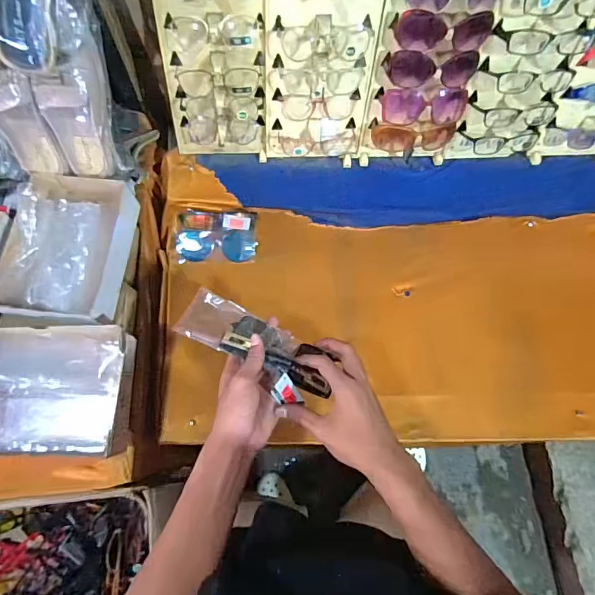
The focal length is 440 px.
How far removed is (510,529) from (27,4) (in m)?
1.611

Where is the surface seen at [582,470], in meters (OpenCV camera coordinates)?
(0.791, 0.478, 1.295)

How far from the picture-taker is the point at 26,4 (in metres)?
0.440

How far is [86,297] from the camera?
0.611 meters

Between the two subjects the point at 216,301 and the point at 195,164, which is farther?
the point at 195,164

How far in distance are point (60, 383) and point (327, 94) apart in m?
0.606

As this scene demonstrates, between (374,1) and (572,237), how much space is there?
56.8cm

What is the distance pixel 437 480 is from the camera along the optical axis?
1363 mm

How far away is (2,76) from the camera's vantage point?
56.7 cm

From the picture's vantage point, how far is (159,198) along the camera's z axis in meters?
0.832

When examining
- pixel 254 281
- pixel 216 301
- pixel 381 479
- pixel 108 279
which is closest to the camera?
pixel 381 479

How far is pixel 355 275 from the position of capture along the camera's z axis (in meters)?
0.895

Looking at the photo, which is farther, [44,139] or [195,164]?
[195,164]

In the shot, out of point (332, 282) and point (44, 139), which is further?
point (332, 282)

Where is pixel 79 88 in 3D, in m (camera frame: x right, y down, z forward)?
(-0.310, -0.297, 0.596)

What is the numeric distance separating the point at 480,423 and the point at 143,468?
22.03 inches

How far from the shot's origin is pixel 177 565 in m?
0.391

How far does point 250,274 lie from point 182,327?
1.143ft

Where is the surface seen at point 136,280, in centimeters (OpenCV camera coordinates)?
(-28.5, -3.2, 76.3)

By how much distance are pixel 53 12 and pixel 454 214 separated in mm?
764

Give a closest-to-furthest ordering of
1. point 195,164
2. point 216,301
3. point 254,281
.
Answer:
point 216,301 → point 195,164 → point 254,281

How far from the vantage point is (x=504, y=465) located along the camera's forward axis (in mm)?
1392

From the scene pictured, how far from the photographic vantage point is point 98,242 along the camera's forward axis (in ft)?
2.076
